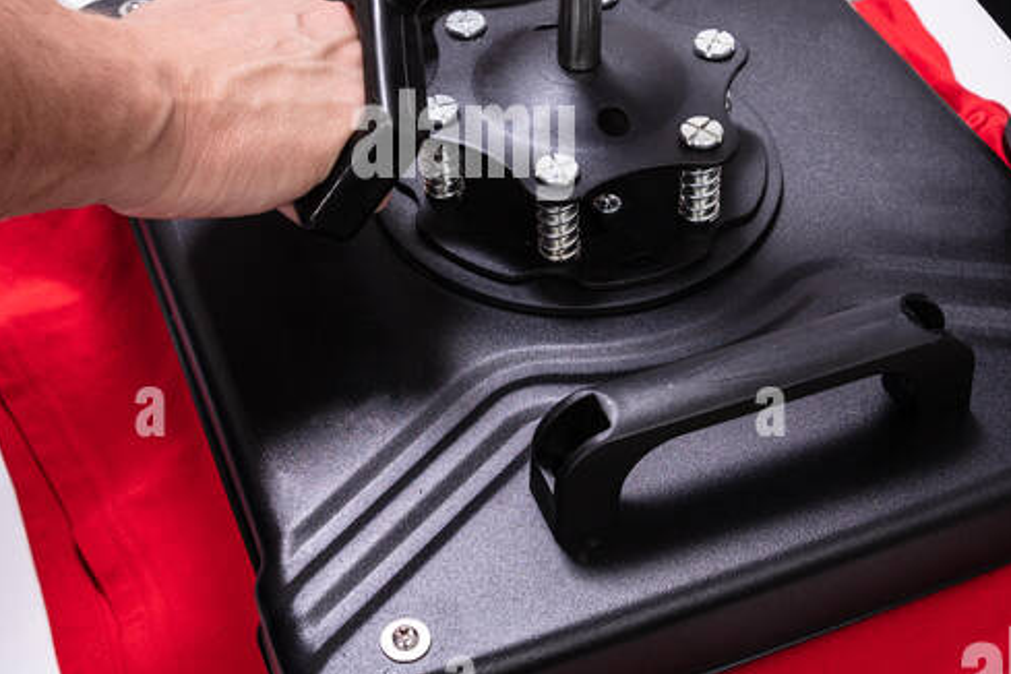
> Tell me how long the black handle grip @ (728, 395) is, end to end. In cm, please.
14
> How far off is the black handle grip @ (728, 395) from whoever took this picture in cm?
63
